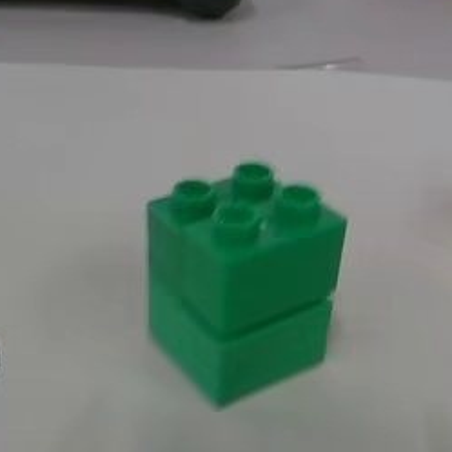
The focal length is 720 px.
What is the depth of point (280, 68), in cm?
35.9
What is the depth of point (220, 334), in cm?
15.1
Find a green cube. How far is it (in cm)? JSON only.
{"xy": [247, 247], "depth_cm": 14.4}
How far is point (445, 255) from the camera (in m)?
0.212
